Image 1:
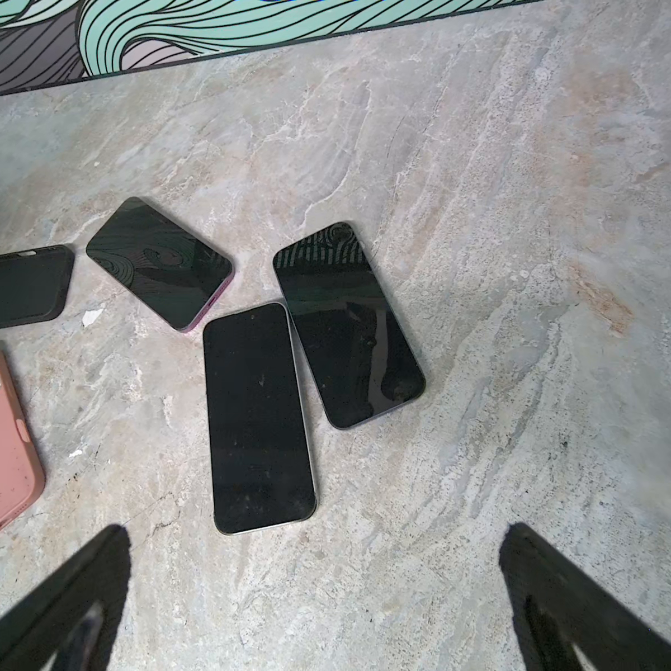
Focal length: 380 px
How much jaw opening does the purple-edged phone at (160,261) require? 2.8 in
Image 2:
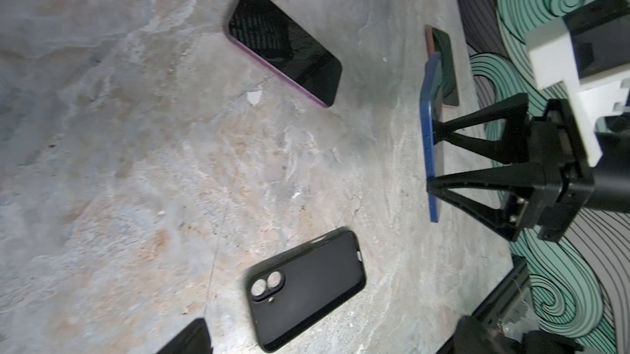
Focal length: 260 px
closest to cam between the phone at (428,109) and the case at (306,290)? the phone
